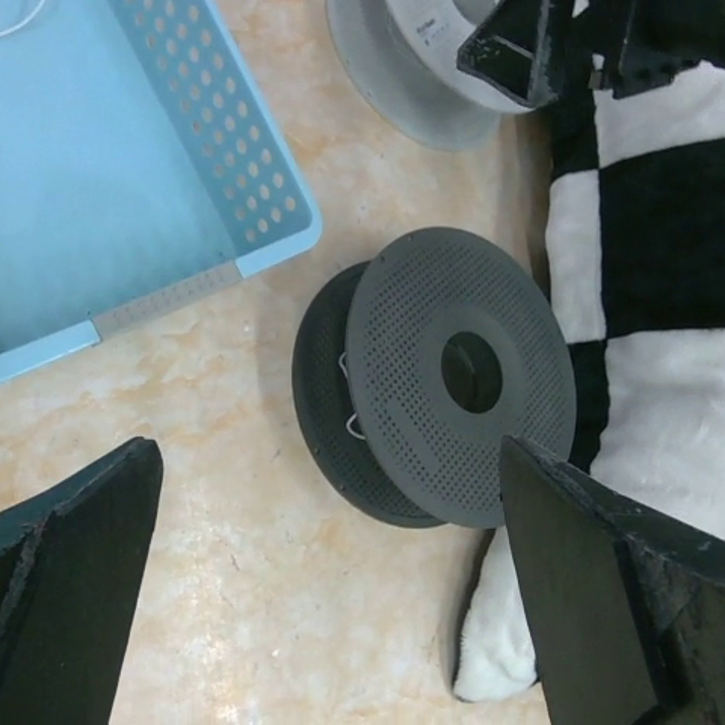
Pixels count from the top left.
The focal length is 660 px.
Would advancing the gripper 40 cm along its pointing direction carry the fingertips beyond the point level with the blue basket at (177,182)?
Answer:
Yes.
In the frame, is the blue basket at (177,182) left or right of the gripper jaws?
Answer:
Left.
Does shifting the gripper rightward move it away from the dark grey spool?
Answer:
No.
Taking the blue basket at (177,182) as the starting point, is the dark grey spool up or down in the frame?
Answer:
Down.
